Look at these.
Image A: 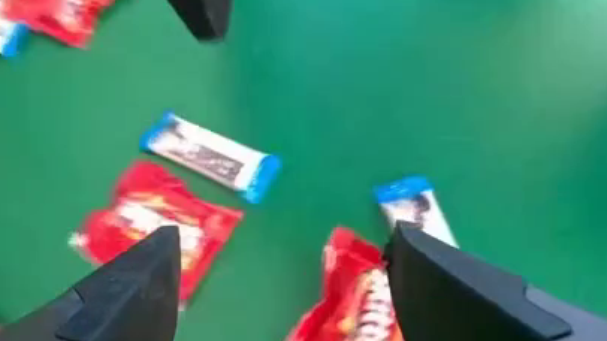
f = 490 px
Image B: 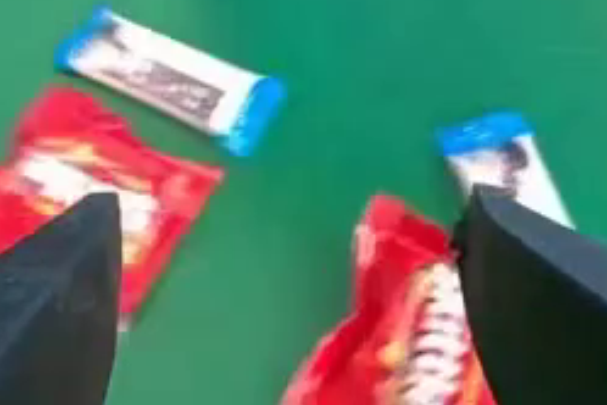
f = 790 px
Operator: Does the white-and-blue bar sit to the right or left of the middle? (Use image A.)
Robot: left
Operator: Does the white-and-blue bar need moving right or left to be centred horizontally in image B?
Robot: right
